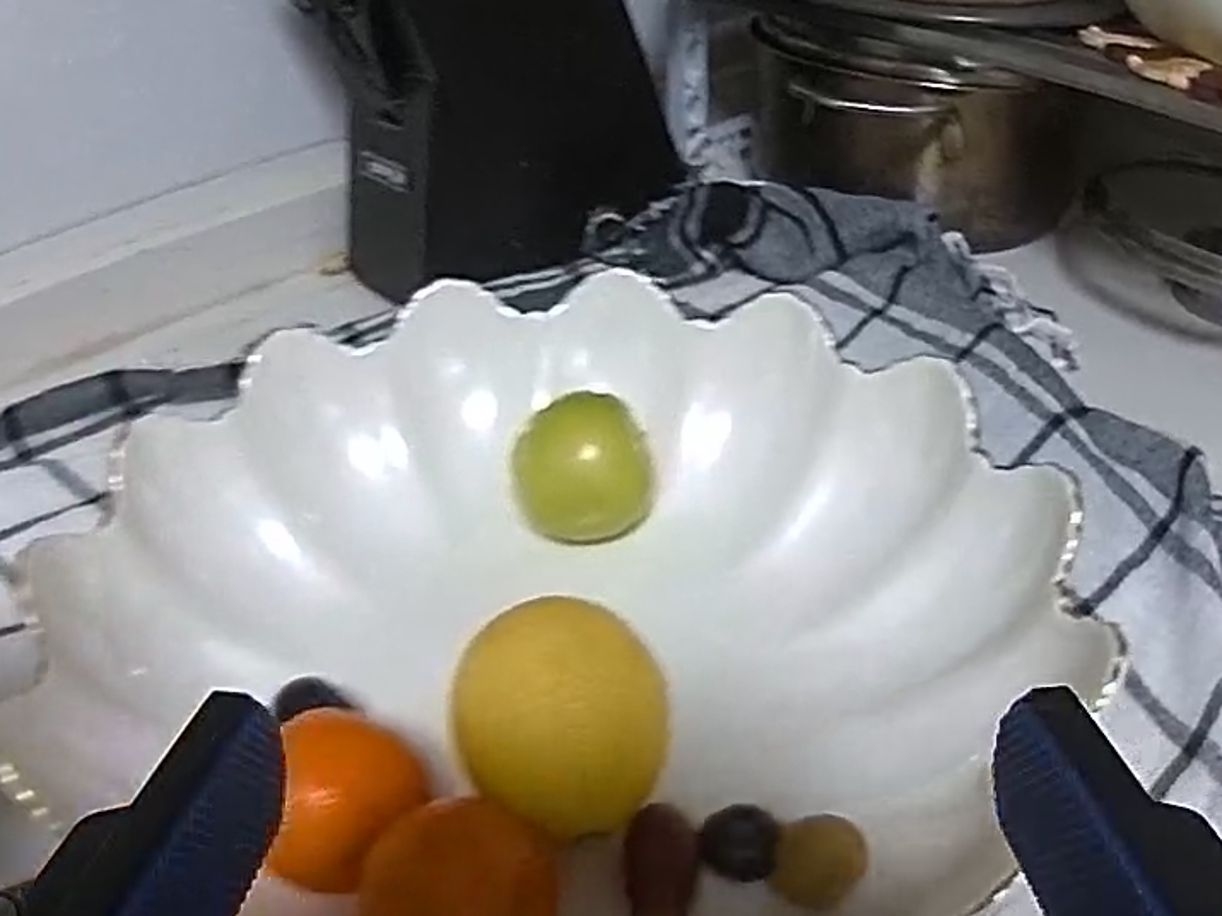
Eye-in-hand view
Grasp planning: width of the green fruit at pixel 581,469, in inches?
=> 1.8
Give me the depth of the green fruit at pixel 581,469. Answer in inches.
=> 13.1
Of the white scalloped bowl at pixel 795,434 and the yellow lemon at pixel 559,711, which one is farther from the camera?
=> white scalloped bowl
